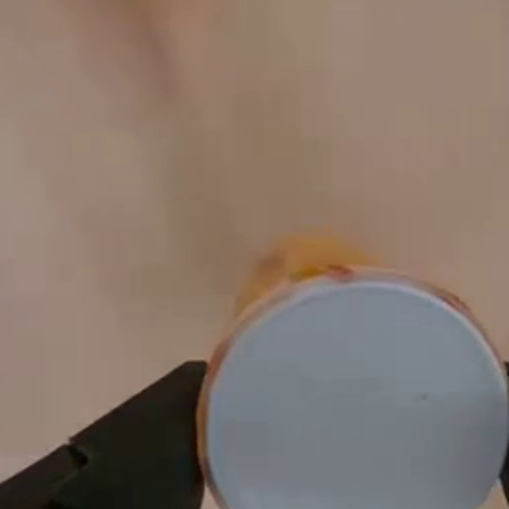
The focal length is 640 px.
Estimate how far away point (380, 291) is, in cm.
8.5
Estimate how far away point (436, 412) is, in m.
0.089
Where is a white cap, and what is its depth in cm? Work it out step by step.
Pixel: (348, 442)
Endpoints: (214, 353), (494, 486)
Apparent size = √((494 - 214)² + (486 - 353)²) = 310 px
Real size ≈ 4.5 cm
Distance = focal length · real size / apparent size = 640 · 4.5 / 310 = 9.3 cm
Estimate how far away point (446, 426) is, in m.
0.090
